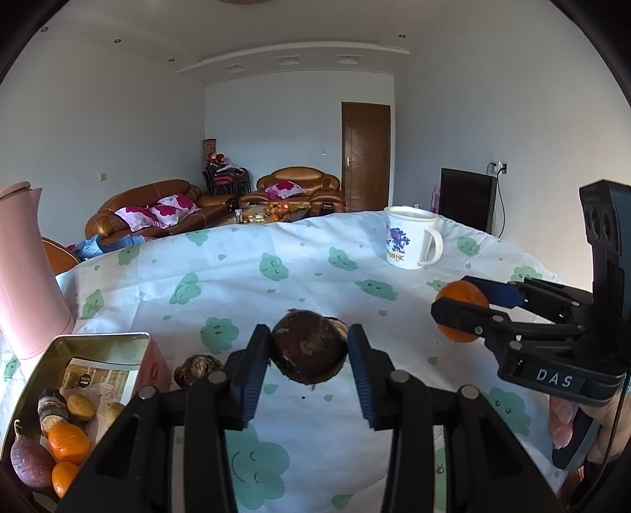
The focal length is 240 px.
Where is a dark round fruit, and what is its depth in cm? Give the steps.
Pixel: (307, 346)
Edge pixels: (279, 322), (336, 374)
Size in pixels = sqrt((336 - 279)^2 + (374 - 322)^2) = 77 px
Real size ≈ 3.8 cm
Distance from the camera = focal length * real size / size in pixels = 240 * 3.8 / 77 = 11.8 cm
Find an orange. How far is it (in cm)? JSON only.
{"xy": [461, 291], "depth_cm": 14.6}
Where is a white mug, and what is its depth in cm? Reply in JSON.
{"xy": [410, 232], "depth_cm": 36.8}
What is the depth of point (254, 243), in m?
0.408
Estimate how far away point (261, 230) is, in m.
0.422
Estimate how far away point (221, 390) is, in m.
0.071
